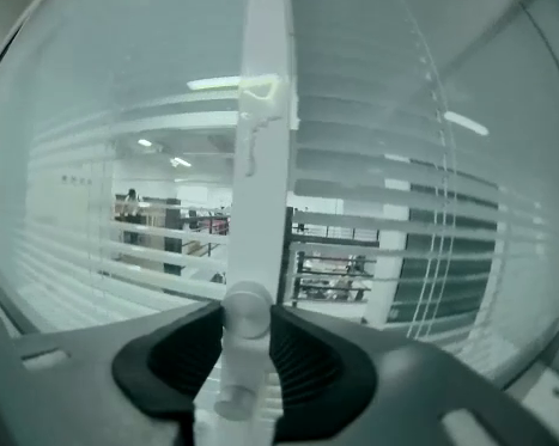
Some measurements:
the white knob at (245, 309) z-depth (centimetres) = 10.7
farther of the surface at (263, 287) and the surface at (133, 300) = surface at (133, 300)
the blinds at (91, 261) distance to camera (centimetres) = 14.3
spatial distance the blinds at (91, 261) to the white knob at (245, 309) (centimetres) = 20.3
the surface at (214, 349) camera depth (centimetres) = 9.6
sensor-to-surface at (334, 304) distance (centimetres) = 14.8
